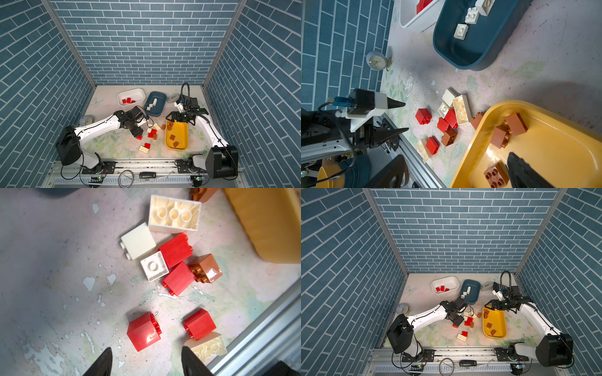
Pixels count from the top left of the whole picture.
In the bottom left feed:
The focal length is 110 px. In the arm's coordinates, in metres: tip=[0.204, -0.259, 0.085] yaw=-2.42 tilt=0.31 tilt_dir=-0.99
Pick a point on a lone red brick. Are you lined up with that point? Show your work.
Lone red brick: at (143, 332)
Spot straight below the gripper: (144, 323)
Gap right in the picture ≈ -0.002 m
Gap up in the picture ≈ -0.011 m
Picture right, in the arm's axes = (cos(yaw), sin(yaw)) = (cos(-2.42), sin(-2.42)) = (-0.751, -0.661)
Picture up, in the arm's axes = (-sin(yaw), cos(yaw)) = (0.661, -0.751)
Move = gap right × picture right + gap up × picture up = -0.002 × (-0.751, -0.661) + (-0.011) × (0.661, -0.751) = (-0.006, 0.010) m
New position = tip + move = (0.204, -0.259) + (-0.006, 0.010) = (0.198, -0.249) m
Distance to move = √((-0.006)² + 0.010²) = 0.012 m
Lined up (within 0.02 m)? 0.012 < 0.02, so yes
